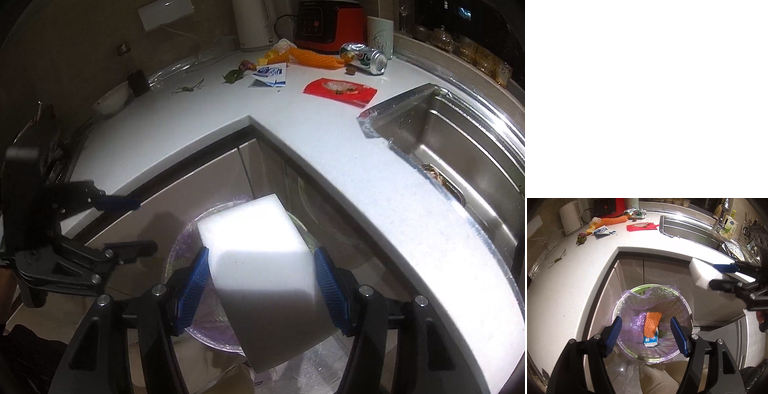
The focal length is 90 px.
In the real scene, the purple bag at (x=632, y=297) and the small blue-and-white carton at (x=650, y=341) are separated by nine inches, point to point.
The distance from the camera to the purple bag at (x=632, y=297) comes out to thirteen inches.
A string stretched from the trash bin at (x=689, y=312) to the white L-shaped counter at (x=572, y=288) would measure fourteen inches.
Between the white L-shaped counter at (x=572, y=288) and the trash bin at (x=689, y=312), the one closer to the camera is the white L-shaped counter.
